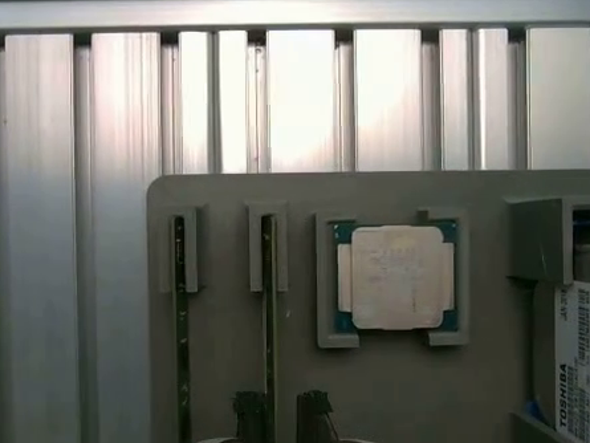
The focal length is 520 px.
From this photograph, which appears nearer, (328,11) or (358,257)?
(358,257)

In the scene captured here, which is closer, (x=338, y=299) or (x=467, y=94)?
(x=338, y=299)

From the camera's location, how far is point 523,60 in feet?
0.831

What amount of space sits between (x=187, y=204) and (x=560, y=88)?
7.03 inches

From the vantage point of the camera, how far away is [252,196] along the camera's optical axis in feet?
0.755

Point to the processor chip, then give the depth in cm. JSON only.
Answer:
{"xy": [399, 277], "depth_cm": 22.1}

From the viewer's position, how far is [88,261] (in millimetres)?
230

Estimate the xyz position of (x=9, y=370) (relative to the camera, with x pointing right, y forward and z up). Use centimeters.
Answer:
(-13.0, 22.4, -6.8)

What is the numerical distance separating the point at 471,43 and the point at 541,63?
0.033 metres

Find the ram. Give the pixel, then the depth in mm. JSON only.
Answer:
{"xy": [269, 312], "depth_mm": 208}

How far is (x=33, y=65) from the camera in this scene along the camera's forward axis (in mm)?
229

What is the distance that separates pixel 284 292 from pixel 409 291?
0.172 feet

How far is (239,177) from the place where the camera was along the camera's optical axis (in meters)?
0.230

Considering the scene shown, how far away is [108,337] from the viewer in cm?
22.7

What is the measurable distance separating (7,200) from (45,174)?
22mm

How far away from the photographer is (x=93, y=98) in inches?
9.13

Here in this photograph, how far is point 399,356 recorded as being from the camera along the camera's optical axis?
233mm

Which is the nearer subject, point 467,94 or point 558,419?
point 558,419

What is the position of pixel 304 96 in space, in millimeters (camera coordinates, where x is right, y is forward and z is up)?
(4, 241, 57)
